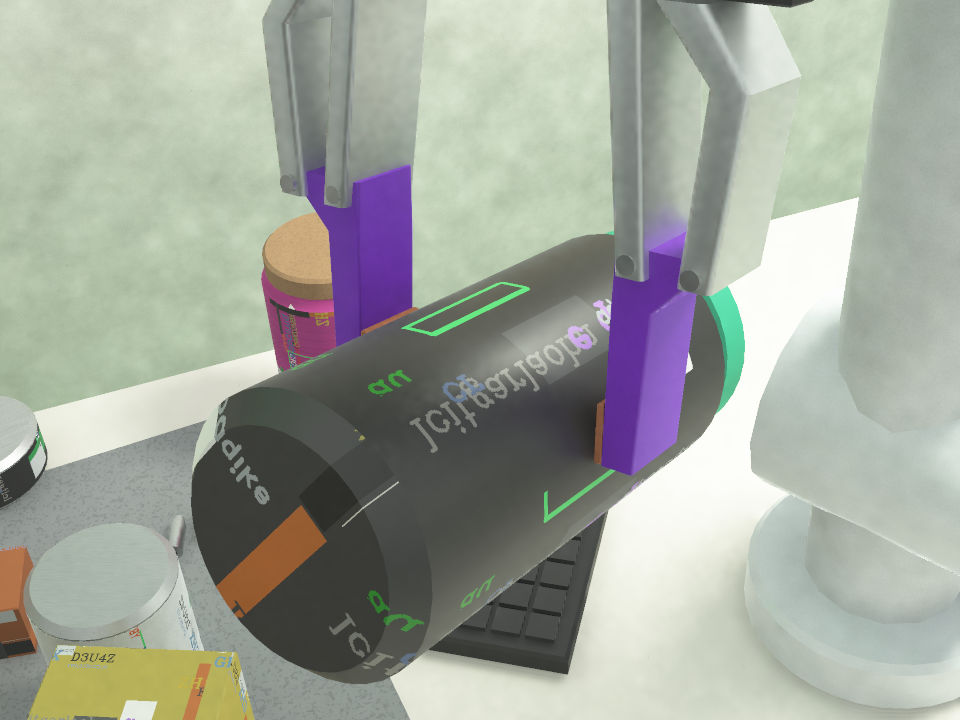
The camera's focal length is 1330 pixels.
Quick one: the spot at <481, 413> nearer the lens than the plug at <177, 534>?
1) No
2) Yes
2
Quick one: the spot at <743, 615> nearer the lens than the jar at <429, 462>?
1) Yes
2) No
2
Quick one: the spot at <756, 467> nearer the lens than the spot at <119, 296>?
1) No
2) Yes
2
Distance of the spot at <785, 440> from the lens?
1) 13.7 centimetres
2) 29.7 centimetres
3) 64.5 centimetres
3
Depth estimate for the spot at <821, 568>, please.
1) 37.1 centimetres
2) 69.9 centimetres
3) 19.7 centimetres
2
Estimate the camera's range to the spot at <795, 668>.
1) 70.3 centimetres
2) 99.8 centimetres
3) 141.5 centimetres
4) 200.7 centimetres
1
